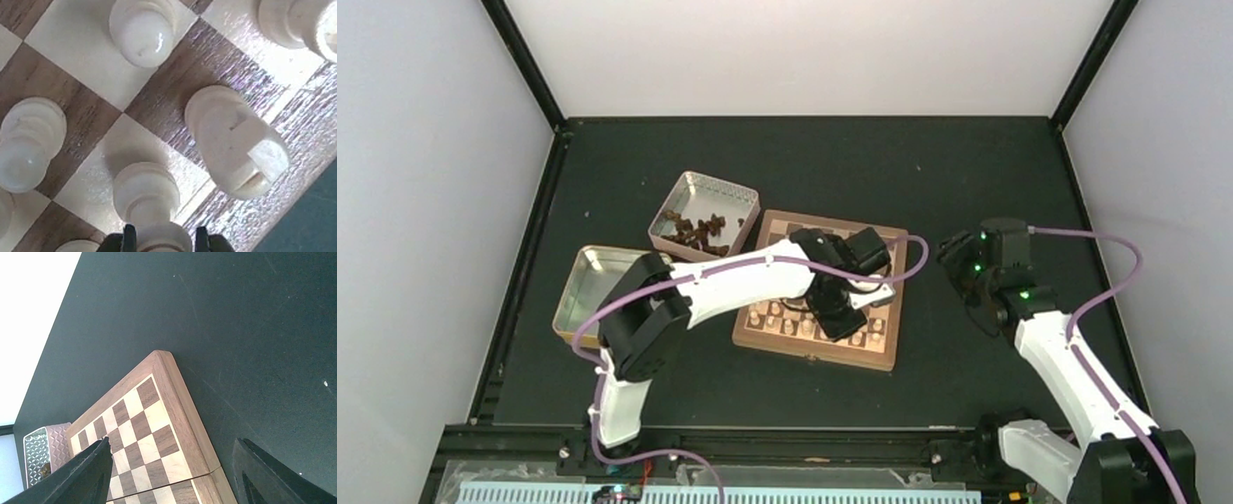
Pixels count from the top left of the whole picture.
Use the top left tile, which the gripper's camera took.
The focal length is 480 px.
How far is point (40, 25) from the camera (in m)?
0.113
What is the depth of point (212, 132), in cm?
10.3
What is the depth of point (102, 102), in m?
0.120
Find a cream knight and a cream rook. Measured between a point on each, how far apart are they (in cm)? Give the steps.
Cream knight: at (235, 140), depth ≈ 9.4 cm
Cream rook: at (318, 18), depth ≈ 9.0 cm
Difference across the image ≈ 2.8 cm
Depth difference = 9.4 - 9.0 = 0.4 cm
Distance = √(difference across the image² + depth difference²) = √(2.8² + 0.4²) = 2.8 cm
